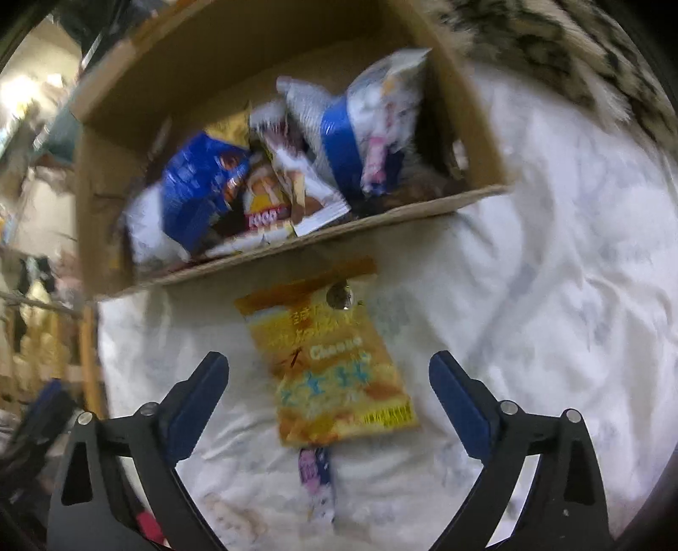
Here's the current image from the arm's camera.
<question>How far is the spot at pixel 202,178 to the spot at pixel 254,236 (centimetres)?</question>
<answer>5.0 centimetres or so.</answer>
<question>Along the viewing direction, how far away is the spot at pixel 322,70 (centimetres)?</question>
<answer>Estimated at 16.5 centimetres.</answer>
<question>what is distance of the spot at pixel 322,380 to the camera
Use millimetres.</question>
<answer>127 millimetres from the camera.</answer>
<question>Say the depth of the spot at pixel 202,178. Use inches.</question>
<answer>I'd say 5.2 inches.</answer>
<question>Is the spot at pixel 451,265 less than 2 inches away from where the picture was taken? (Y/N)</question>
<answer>N</answer>
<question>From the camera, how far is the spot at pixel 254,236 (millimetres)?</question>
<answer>The camera is 136 millimetres from the spot at pixel 254,236.</answer>
